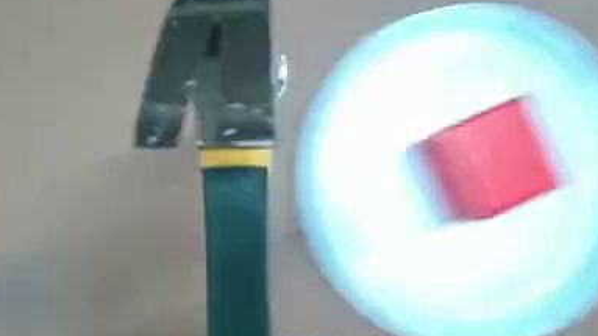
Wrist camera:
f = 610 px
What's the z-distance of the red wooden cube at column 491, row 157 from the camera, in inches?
about 11.6 in
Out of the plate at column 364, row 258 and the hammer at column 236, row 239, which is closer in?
the hammer
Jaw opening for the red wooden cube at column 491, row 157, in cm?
about 5.6 cm
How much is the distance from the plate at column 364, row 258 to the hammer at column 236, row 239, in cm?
about 21.5 cm
